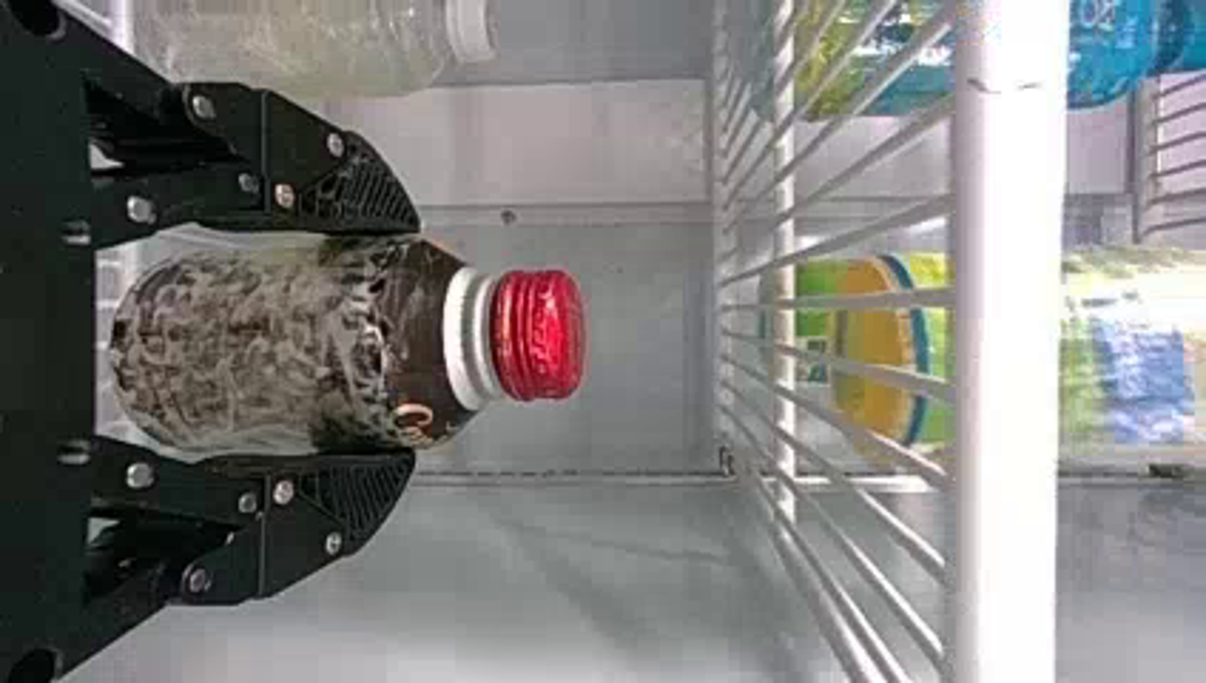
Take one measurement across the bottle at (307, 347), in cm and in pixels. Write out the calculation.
Real size ≈ 13.5 cm
Opposite edges: (111, 356), (580, 335)
Apparent size = √((580 − 111)² + (356 − 335)²) = 469 px
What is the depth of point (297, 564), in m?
0.130
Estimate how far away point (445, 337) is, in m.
0.166
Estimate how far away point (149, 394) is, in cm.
17.5
